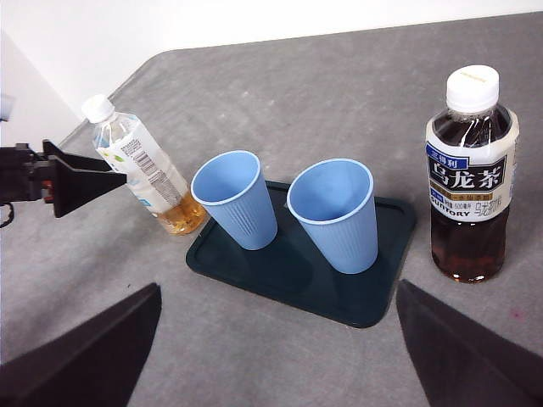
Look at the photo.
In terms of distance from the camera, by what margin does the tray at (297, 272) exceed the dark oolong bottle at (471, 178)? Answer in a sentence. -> The distance from the camera to the tray at (297, 272) minus the distance to the dark oolong bottle at (471, 178) comes out to 168 millimetres.
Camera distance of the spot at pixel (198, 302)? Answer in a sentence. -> Along the camera's viewing axis, the spot at pixel (198, 302) is 459 millimetres out.
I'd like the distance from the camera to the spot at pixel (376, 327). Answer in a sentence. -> The spot at pixel (376, 327) is at a depth of 371 millimetres.
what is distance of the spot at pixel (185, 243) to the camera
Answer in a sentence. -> Looking through the camera, the spot at pixel (185, 243) is about 532 millimetres away.
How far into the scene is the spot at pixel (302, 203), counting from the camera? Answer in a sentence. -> From where the picture was taken, the spot at pixel (302, 203) is about 389 millimetres away.
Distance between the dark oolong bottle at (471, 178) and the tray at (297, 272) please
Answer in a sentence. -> From the dark oolong bottle at (471, 178) to the tray at (297, 272) it is 225 millimetres.
